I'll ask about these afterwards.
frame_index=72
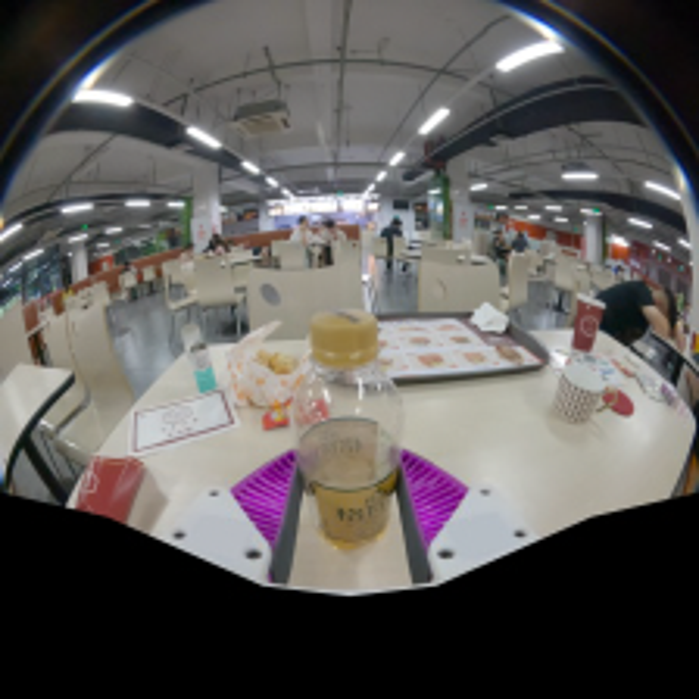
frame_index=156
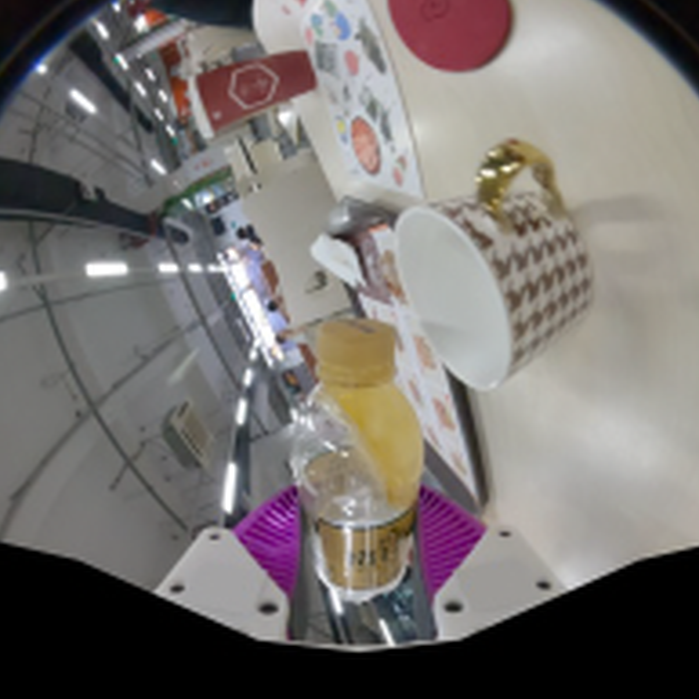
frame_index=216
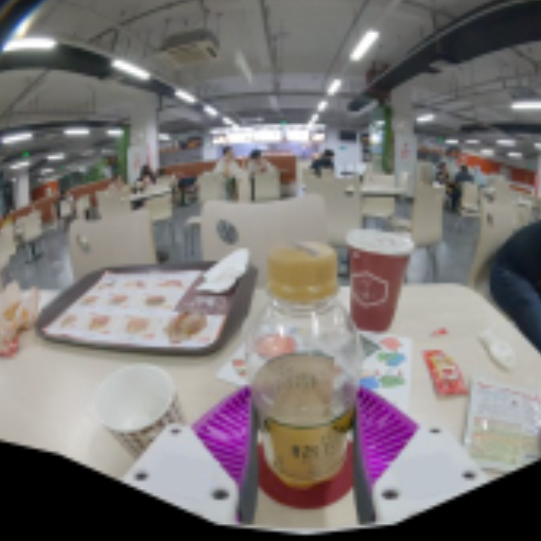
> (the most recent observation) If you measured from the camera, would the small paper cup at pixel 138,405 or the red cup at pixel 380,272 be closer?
The small paper cup.
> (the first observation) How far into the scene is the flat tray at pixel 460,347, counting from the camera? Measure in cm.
It's roughly 49.3 cm from the lens.
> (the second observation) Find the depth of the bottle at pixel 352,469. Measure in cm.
Somewhere near 10.0 cm.
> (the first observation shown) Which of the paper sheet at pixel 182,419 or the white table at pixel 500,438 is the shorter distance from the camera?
The white table is closer to the camera.
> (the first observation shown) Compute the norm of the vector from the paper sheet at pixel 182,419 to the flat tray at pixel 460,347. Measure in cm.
The distance is about 48.8 cm.
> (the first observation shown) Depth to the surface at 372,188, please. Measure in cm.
About 705.0 cm from the camera.
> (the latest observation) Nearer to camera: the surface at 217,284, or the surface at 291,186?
Pretty sure it's the surface at 217,284.
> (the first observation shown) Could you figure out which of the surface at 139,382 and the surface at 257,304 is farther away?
The surface at 139,382, by depth.
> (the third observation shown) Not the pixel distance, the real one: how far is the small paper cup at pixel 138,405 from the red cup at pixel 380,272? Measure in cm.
Straight line: 30.4 cm.
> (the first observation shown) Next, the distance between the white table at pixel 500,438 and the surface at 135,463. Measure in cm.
43.6 cm
